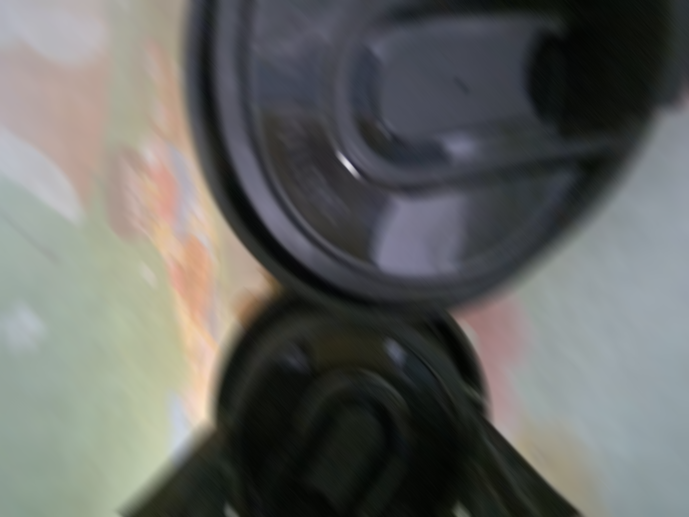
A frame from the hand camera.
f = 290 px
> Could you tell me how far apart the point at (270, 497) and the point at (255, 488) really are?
0.5cm
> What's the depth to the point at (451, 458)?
7.4cm
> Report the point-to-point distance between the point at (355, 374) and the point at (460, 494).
3.5cm
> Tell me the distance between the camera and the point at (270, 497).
8.1cm
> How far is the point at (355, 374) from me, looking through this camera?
8.0cm
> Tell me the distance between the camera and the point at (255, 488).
8.1cm
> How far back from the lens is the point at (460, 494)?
7.0cm
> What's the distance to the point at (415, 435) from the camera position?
8.2cm
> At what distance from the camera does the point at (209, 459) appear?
7.4cm
